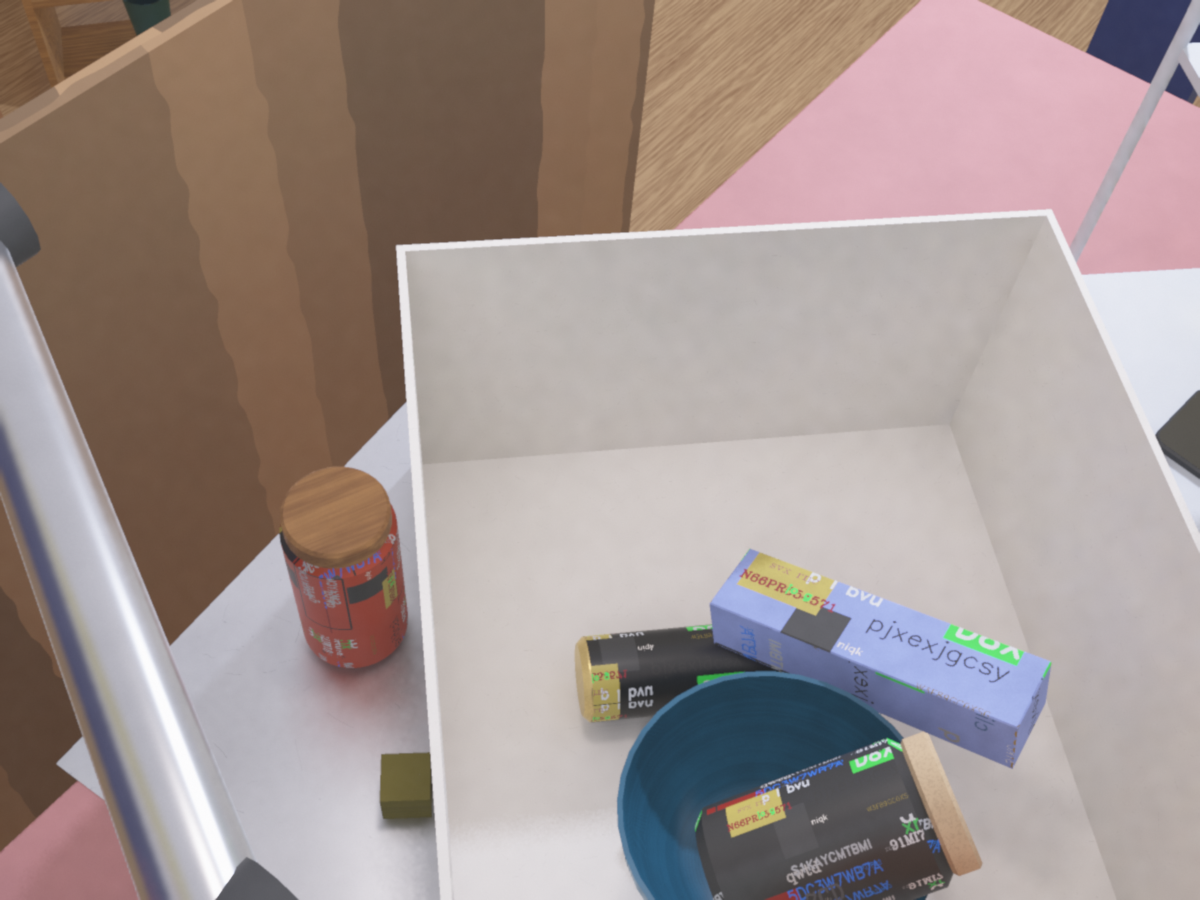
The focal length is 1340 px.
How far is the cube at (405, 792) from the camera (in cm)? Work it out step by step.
True size ≈ 3.8 cm
Edges: (405, 753), (405, 817)
Size in pixels = 817 - 753 = 64 px
Distance = focal length × true size / size in pixels = 1340 × 3.8 / 64 = 79.6 cm
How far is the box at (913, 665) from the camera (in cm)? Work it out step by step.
True size ≈ 19.0 cm
Edges: (723, 585), (1037, 717)
Size in pixels = √((1037 - 723)² + (717 - 585)²) = 341 px
Distance = focal length × true size / size in pixels = 1340 × 19.0 / 341 = 74.7 cm
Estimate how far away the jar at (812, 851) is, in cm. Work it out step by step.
True size ≈ 12.6 cm
Edges: (710, 890), (955, 798)
Size in pixels = √((955 - 710)² + (890 - 798)²) = 262 px
Distance = focal length × true size / size in pixels = 1340 × 12.6 / 262 = 64.4 cm
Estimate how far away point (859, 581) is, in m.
0.913
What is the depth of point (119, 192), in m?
1.046
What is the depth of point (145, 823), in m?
0.460
